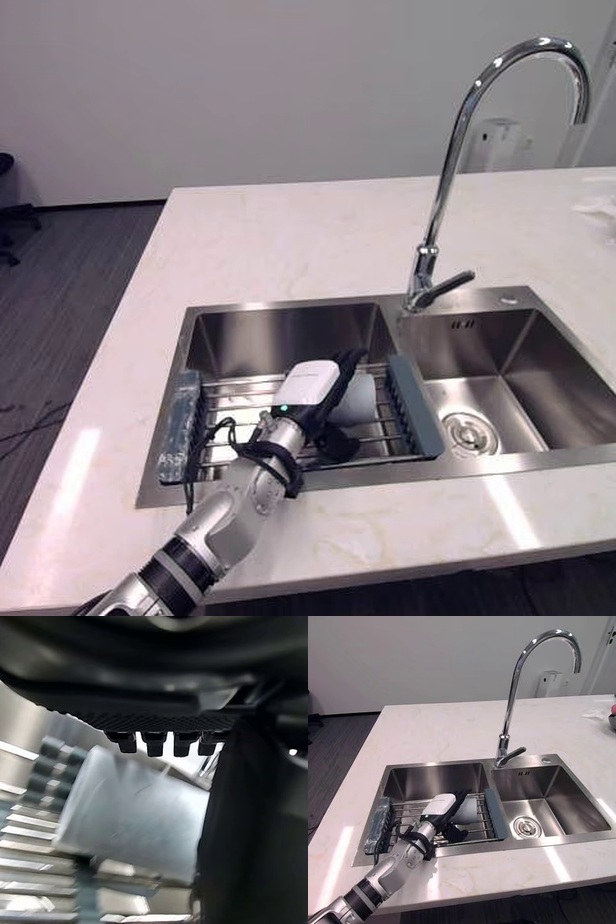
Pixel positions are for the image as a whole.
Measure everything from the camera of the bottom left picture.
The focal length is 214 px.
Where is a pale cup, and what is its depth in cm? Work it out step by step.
Position in the image: (131, 820)
Opposite edges: (122, 862), (146, 767)
Size in the image = sqrt((146 - 122)^2 + (862 - 767)^2) = 98 px
True size: about 7.4 cm
Depth = focal length * true size / size in the image = 214 * 7.4 / 98 = 16.2 cm
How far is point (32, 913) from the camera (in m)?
0.106
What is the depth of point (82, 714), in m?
0.065
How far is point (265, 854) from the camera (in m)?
0.055
